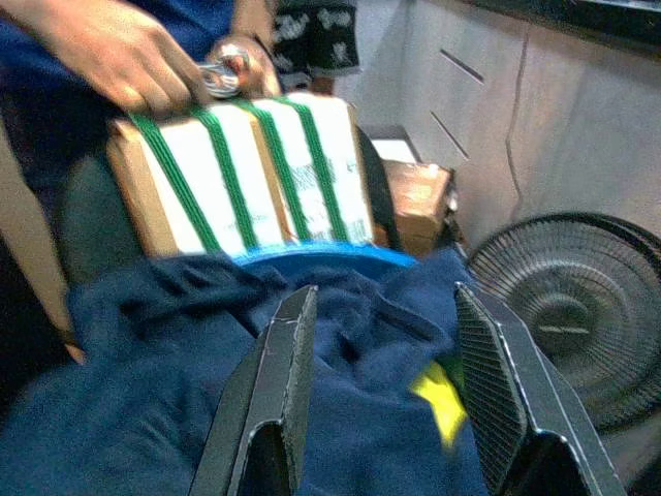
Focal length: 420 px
Question: Estimate the camera's range to pixel (117, 347).
(A) 23.8cm (B) 51.9cm
Answer: (A) 23.8cm

Question: depth from camera for pixel (111, 52)
(A) 32.9cm (B) 20.5cm (C) 52.7cm
Answer: (A) 32.9cm

Question: What's nearer the camera in this picture, pixel (135, 52) or pixel (542, 156)?
(A) pixel (542, 156) (B) pixel (135, 52)
Answer: (B) pixel (135, 52)

Question: What's the distance to pixel (525, 469) from the camera position?
(A) 36.6cm (B) 6.9cm (C) 12.0cm (D) 21.0cm
Answer: (B) 6.9cm

Question: Estimate depth: pixel (165, 134).
(A) 35.1cm (B) 73.4cm
Answer: (A) 35.1cm

